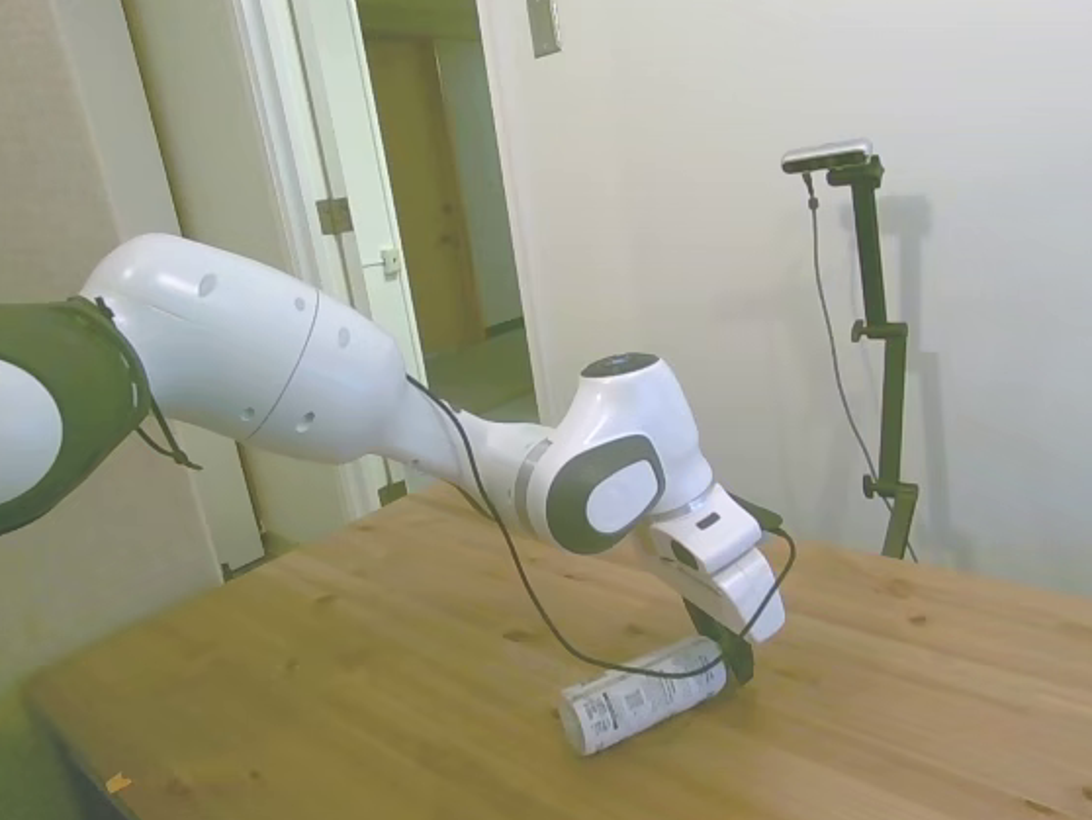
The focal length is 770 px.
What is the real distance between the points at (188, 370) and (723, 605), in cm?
45.9
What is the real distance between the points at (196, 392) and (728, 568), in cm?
42.0
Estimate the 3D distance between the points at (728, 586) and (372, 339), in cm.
34.6
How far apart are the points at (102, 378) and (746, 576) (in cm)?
47.6
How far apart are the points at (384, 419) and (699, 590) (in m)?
0.346
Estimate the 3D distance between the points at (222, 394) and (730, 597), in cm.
41.2
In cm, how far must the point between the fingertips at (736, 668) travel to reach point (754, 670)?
2.6
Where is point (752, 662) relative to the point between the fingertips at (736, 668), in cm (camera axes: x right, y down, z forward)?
0.9, -1.6, -2.8
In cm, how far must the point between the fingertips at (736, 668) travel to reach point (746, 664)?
3.5
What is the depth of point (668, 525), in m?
0.657
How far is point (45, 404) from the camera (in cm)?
34.5
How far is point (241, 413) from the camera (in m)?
0.450
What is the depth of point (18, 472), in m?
0.340
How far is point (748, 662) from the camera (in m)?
0.731
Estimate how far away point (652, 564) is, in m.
0.778
